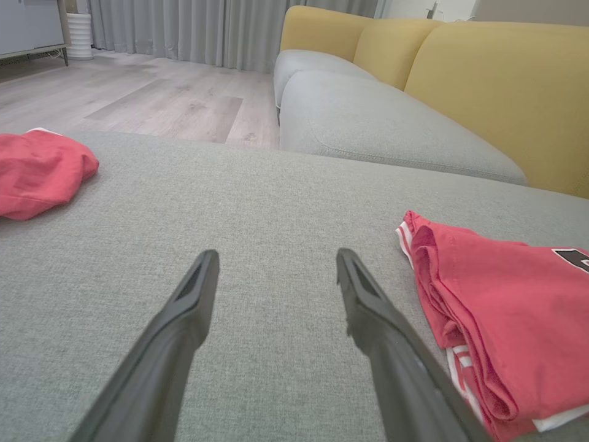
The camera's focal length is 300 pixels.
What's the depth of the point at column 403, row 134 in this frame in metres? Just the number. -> 0.73
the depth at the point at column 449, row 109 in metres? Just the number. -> 1.18
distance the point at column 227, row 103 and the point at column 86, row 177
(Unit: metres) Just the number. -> 2.00
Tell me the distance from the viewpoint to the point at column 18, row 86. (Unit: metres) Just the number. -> 1.70
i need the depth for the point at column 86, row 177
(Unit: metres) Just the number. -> 0.30
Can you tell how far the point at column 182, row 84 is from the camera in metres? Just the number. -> 2.37
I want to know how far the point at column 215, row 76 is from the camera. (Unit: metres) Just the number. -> 2.84
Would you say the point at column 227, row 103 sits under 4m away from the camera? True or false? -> true
